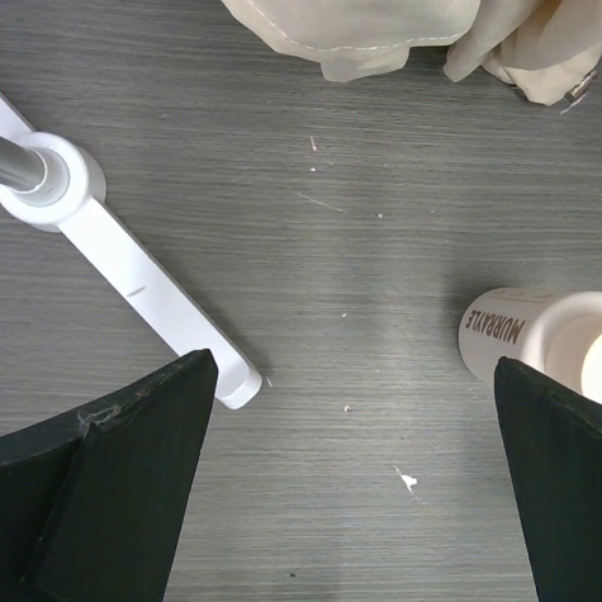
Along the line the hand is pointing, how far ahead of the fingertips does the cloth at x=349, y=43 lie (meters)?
0.052
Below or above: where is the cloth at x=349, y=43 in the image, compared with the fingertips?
Above
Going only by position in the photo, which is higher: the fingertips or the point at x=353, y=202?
The point at x=353, y=202
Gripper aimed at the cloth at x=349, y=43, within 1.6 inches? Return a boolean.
False
